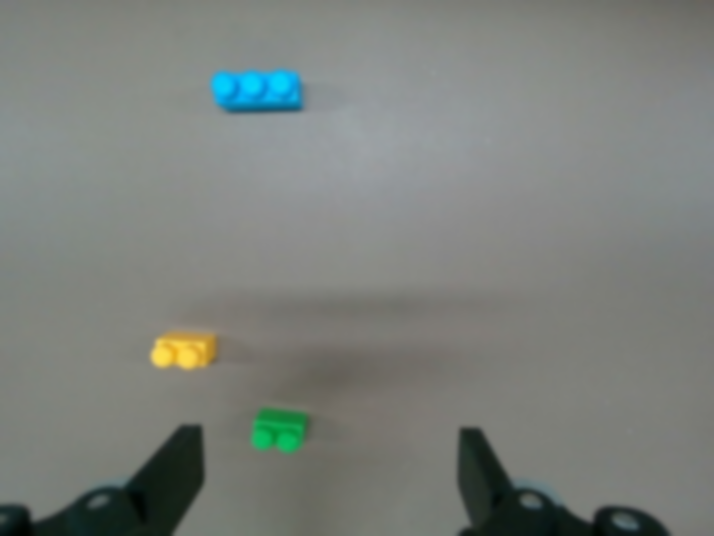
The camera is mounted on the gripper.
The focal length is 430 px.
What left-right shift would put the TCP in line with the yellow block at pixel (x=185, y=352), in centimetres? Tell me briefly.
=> It comes to 20.2 cm to the left.
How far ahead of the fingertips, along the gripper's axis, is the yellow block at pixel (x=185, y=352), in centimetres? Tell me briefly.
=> It's 35.4 cm.
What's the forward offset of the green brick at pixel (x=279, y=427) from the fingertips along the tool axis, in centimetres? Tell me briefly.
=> About 36.6 cm.
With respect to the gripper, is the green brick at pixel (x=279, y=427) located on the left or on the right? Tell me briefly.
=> From what I can see, left.
